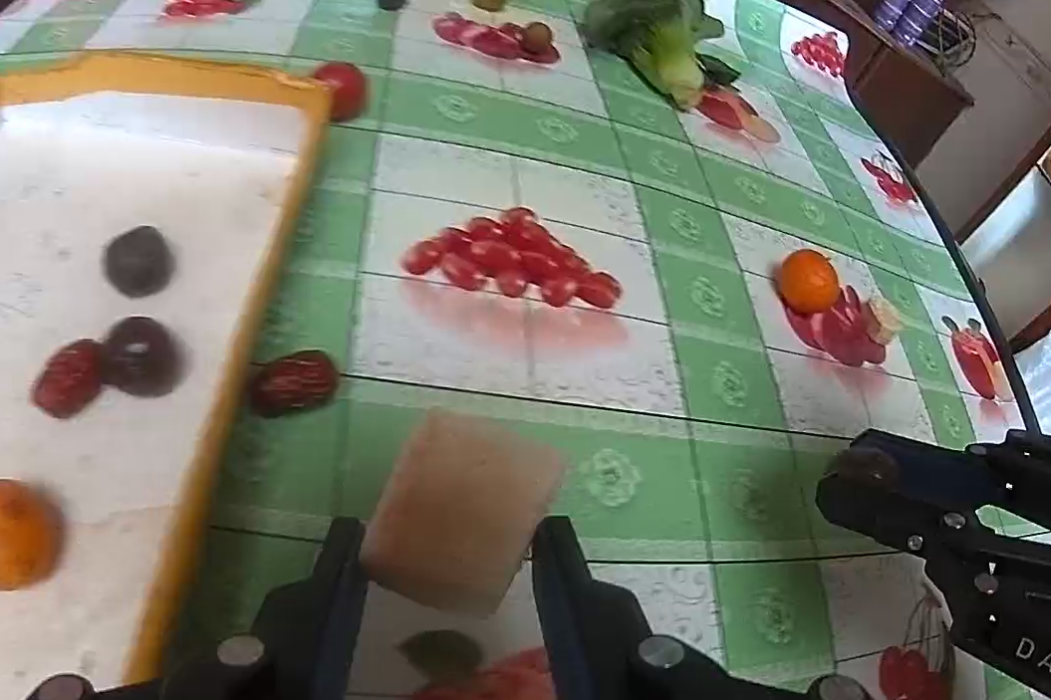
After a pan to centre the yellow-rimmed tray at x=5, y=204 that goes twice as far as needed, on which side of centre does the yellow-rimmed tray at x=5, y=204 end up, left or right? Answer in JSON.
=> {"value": "right"}
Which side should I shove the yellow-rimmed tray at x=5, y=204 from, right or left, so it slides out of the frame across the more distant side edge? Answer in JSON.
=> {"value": "left"}
